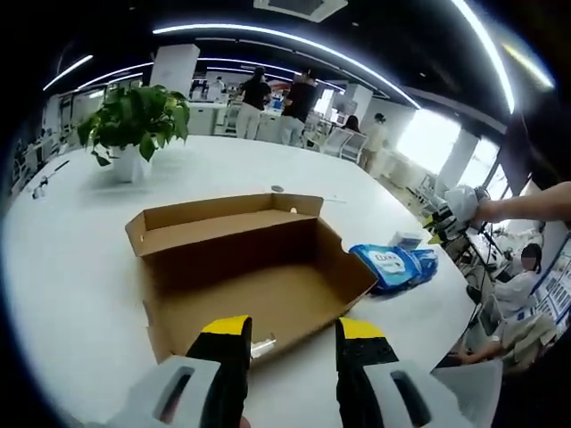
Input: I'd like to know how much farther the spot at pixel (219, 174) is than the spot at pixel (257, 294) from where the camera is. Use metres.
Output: 0.267
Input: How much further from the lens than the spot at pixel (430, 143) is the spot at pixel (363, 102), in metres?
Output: 1.053
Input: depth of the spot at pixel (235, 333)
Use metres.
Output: 0.079
